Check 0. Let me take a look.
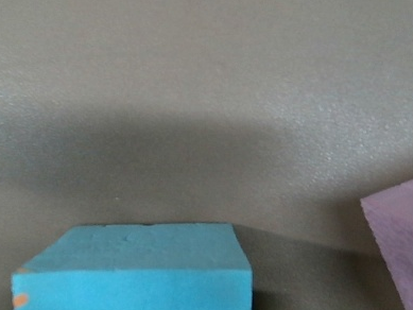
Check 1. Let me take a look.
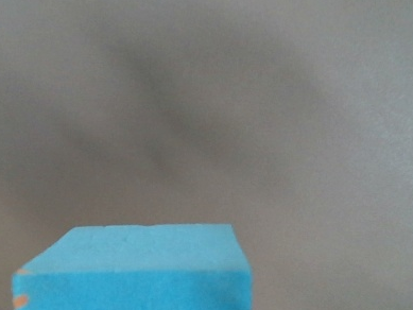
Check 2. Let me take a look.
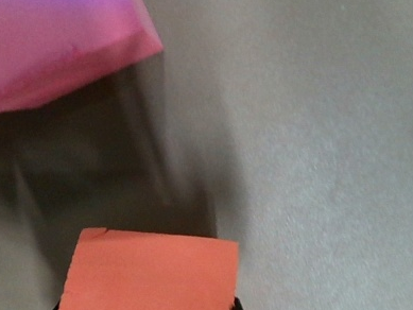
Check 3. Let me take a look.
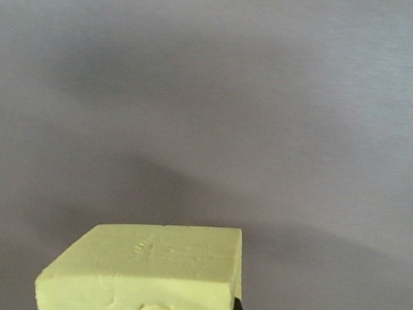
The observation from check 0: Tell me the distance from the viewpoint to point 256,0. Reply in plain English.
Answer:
The picture puts point 256,0 at a depth of 157 millimeters.
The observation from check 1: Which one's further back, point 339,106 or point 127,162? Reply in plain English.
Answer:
Of point 339,106 and point 127,162, the camera is farther from point 127,162.
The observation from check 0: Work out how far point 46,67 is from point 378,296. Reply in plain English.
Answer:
The segment joining point 46,67 and point 378,296 has a length of 156 millimeters.
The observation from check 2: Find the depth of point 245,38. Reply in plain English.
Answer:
The camera is separated from point 245,38 by 169 millimeters.
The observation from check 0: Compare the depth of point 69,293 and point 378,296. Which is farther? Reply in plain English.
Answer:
Between point 69,293 and point 378,296, the more distant from the lens is point 378,296.
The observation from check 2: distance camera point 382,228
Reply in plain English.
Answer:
The z-distance from the camera to point 382,228 is 183 millimeters.
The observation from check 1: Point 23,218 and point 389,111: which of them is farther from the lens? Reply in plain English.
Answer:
Given point 23,218 and point 389,111, the farther one from the lens is point 23,218.
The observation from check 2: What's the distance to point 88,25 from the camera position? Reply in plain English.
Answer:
The z-distance from the camera to point 88,25 is 109 millimeters.
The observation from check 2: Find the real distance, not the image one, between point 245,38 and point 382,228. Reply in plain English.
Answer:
The 3D distance between point 245,38 and point 382,228 comes to 101 millimeters.
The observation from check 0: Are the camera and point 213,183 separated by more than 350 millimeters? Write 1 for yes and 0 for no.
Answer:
0
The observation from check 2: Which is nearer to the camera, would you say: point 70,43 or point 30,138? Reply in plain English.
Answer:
In the depth comparison of point 70,43 and point 30,138, the closer one is point 70,43.
